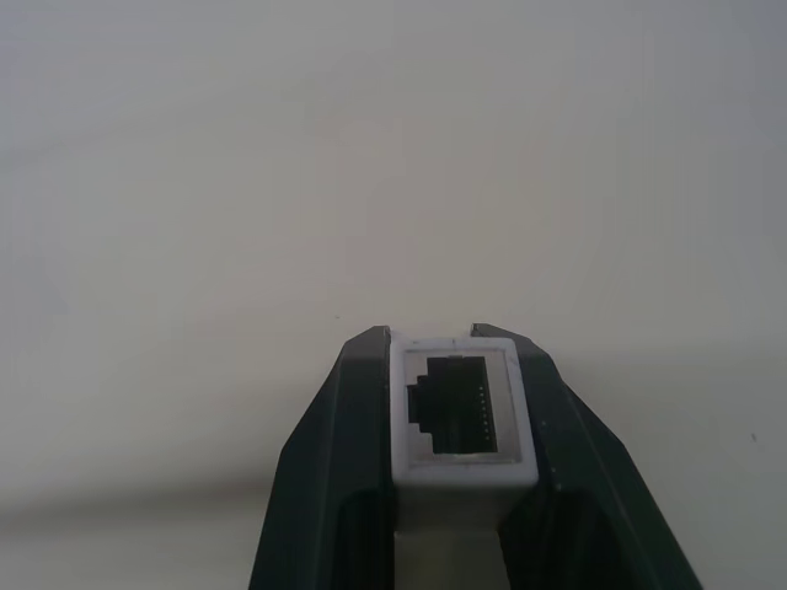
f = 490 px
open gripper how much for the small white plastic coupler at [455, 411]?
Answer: ~1.9 centimetres
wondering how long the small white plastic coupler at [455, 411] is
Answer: ~2.9 centimetres
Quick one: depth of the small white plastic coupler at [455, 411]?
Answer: ~7.0 centimetres
